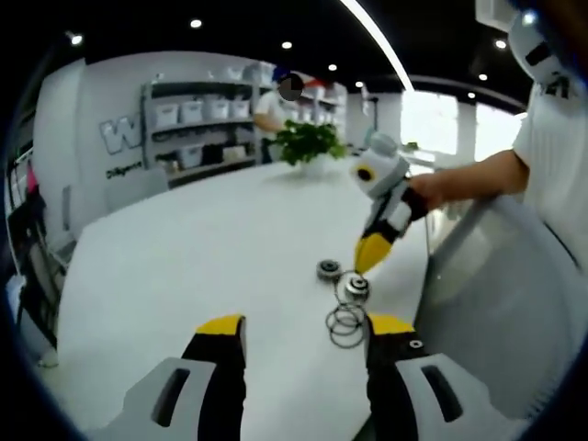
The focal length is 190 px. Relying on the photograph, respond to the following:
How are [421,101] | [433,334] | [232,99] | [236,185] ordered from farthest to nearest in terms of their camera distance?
[421,101]
[232,99]
[236,185]
[433,334]

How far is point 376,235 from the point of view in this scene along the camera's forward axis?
209mm

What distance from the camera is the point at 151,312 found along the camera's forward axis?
22.0 cm

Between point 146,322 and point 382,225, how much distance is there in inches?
14.24

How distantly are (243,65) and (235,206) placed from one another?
310.6 centimetres

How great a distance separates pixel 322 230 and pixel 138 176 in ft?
3.69

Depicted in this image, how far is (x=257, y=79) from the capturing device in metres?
2.10

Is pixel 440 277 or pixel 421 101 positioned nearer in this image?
pixel 440 277

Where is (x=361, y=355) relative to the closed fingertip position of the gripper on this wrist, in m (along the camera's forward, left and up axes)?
(0.068, -0.068, -0.092)

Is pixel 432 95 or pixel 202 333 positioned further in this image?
pixel 432 95

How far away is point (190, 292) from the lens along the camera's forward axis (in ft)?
0.90

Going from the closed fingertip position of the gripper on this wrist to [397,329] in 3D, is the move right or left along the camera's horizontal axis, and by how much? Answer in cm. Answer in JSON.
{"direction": "right", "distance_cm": 4.7}

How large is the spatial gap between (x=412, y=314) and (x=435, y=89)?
5.68 metres

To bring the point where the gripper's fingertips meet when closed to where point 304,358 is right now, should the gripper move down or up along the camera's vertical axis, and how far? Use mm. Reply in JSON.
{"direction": "down", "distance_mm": 92}

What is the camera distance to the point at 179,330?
8.04 inches

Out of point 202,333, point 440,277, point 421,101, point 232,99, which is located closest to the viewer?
point 202,333

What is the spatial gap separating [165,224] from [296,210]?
42.0 centimetres

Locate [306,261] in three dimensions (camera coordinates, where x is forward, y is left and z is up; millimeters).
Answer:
(356, -12, -65)

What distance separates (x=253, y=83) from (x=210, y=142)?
1045 mm

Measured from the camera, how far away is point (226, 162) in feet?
7.36

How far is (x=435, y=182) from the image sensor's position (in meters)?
0.24

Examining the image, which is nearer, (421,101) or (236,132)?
(236,132)

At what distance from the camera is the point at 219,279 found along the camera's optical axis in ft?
1.01

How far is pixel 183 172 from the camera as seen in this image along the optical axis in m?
1.83

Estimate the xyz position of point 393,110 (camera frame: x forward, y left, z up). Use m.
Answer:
(4.114, -2.504, 3.079)

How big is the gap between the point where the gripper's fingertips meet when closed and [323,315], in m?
0.14

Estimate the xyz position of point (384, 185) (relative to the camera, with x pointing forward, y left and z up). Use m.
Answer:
(0.250, -0.118, 0.057)
